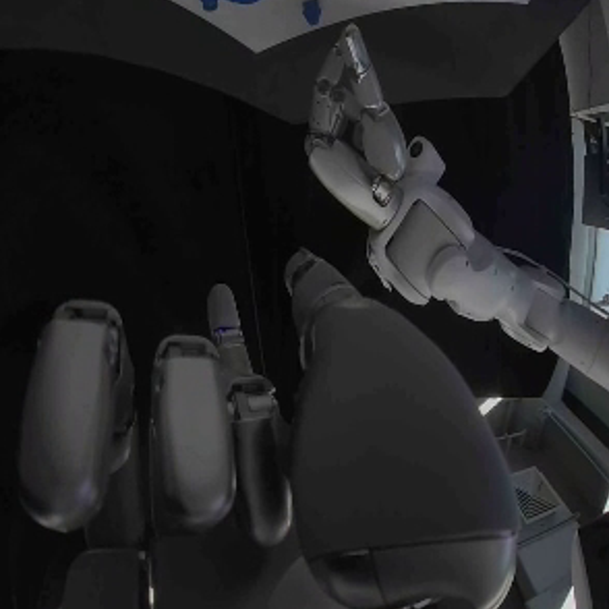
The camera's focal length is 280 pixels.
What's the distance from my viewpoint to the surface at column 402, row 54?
16.2 inches

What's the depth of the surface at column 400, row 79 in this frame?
20.4 inches

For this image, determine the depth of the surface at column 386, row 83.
21.4 inches

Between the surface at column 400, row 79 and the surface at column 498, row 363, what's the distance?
46.5 inches

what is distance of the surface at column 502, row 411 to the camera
87.0 inches

